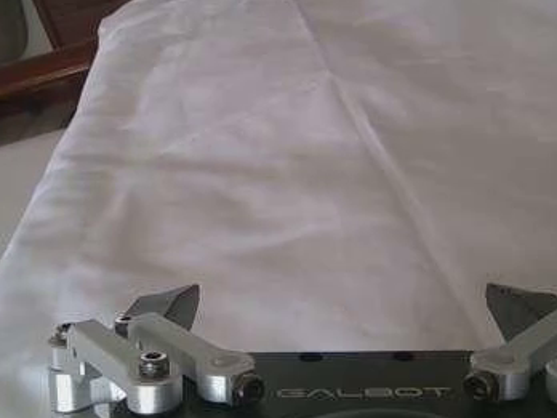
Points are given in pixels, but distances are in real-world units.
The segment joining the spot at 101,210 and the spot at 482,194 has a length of 11.1 inches.
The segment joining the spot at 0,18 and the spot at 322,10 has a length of 92.3 inches.
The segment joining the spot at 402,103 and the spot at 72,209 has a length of 10.6 inches.
